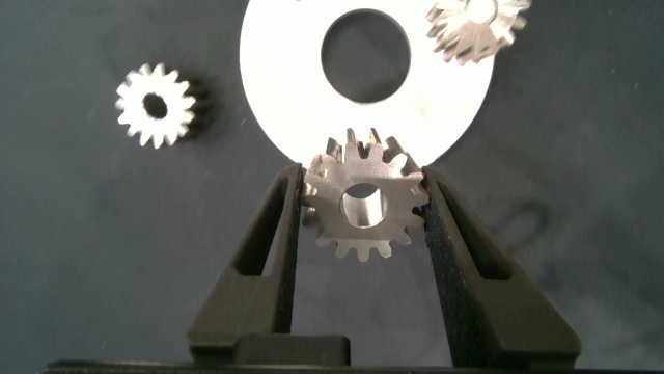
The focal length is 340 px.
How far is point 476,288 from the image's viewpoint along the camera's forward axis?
75mm

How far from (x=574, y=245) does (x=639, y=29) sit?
12.6cm

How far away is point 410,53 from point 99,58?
181 millimetres

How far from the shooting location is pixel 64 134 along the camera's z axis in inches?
8.17

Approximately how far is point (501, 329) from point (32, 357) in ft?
1.065

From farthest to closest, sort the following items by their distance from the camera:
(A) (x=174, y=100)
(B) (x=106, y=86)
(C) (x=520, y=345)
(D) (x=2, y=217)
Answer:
(D) (x=2, y=217) > (B) (x=106, y=86) > (A) (x=174, y=100) > (C) (x=520, y=345)

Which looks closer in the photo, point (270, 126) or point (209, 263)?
point (270, 126)

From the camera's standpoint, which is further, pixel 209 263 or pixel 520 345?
pixel 209 263

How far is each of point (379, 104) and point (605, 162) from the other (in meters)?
0.139

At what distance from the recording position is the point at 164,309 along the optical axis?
23.0 cm

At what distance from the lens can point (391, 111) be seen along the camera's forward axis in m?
0.191

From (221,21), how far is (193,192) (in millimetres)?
102

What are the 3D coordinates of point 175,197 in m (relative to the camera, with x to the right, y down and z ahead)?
(-0.099, 0.007, 0.212)

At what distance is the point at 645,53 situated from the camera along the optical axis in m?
0.184

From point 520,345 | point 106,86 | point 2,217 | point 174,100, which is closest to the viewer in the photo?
point 520,345

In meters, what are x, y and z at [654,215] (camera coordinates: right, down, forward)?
(0.195, 0.017, 0.202)

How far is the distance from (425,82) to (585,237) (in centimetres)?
14.0

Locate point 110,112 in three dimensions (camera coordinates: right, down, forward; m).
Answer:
(-0.135, -0.045, 0.203)

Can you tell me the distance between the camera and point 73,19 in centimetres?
19.3

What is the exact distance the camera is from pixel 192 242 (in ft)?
0.714

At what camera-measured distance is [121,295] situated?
229 mm

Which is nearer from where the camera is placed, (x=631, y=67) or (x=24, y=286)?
(x=631, y=67)

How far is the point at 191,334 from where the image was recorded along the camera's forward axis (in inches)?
2.60
